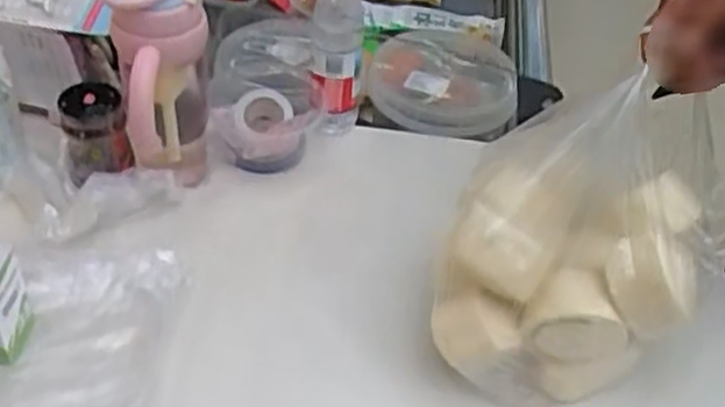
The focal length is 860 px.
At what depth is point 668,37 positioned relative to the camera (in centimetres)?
77.4

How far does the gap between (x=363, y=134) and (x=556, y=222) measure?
39.5 centimetres

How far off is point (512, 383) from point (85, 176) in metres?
0.515

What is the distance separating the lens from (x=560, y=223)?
2.738 feet

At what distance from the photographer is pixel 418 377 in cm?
86.6

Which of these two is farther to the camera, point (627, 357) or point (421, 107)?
point (421, 107)

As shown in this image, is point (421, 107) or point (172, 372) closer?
point (172, 372)

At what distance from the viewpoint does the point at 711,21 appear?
0.760 meters

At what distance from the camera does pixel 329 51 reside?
1.021 metres

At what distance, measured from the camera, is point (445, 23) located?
5.351 ft

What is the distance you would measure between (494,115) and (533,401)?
0.454 m

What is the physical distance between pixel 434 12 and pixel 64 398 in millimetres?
1097

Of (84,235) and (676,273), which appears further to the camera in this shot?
(84,235)

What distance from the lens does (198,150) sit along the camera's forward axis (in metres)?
1.030

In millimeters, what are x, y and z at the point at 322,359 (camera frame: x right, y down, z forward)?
(-40, 158, 876)

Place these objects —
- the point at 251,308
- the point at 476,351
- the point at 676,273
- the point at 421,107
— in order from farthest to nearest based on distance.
the point at 421,107, the point at 251,308, the point at 476,351, the point at 676,273

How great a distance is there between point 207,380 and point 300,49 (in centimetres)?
57.7

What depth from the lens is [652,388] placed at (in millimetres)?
800

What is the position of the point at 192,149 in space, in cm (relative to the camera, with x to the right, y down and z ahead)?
(-20.0, -6.4, 102.5)

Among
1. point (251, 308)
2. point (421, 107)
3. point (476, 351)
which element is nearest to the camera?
point (476, 351)

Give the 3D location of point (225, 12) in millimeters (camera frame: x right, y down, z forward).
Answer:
(-245, -343, 1543)

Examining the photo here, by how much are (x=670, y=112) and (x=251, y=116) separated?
51.3cm

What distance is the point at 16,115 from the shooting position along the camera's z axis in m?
1.085
